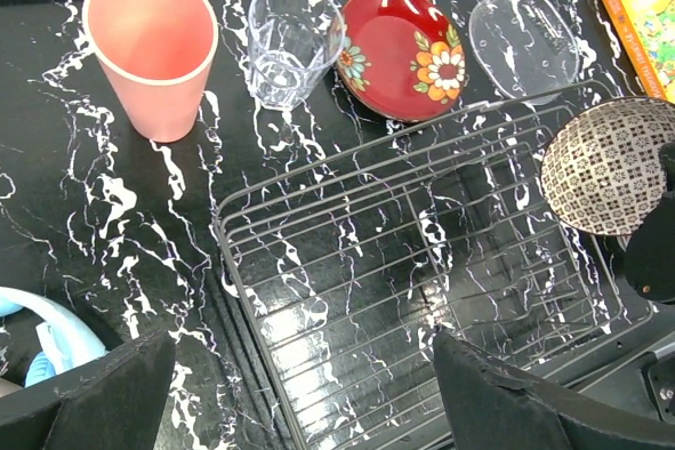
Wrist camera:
Prompt: Which is closer to the tips of the gripper's fingers, the red plate at pixel [402, 57] or the rack at pixel [419, 231]?
Response: rack

Prompt: To widen the gripper's gap from the beige bowl at pixel [602, 174], is a move to the left or to the right needed?
Response: left

Prompt: which way does the beige bowl at pixel [602, 174] move in the image to get to the red plate at pixel [402, 57], up or down?
Response: up

